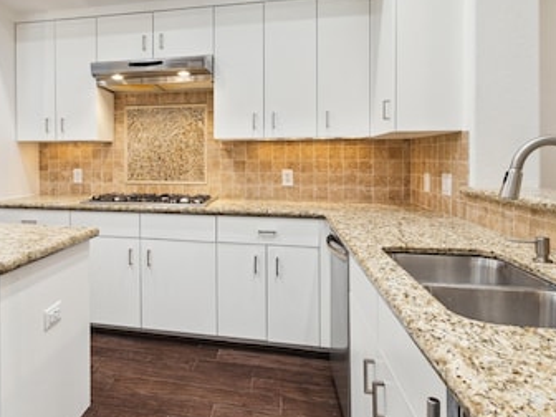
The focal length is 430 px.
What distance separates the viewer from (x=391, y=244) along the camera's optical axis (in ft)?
5.95

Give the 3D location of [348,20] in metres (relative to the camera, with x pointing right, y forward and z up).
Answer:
(0.43, 2.90, 1.25)

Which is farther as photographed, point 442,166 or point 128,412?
point 442,166

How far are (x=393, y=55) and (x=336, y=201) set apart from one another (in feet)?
3.91

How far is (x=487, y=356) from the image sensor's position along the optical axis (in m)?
0.86

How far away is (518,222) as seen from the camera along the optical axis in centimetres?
198

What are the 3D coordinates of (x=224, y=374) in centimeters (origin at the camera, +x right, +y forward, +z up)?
(-34, 254, -95)

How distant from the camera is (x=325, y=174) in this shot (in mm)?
3346

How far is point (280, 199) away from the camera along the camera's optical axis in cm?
335

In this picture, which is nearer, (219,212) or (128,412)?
(128,412)

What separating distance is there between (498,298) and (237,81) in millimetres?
2084

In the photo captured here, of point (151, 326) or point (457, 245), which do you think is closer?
point (457, 245)

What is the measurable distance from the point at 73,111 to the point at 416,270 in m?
2.57

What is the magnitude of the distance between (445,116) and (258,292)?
4.82ft

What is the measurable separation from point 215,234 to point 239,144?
88 centimetres

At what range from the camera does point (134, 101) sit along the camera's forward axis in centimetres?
329

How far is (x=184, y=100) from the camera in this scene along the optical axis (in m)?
3.29

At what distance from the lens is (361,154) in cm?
333

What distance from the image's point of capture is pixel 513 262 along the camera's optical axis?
1.64 m

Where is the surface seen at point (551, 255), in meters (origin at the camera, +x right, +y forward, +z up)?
(0.89, 1.72, -0.15)

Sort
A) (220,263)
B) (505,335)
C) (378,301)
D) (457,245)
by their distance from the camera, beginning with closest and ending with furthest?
(505,335) < (378,301) < (457,245) < (220,263)

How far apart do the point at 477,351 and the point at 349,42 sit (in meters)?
2.45

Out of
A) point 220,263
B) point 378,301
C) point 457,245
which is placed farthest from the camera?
point 220,263
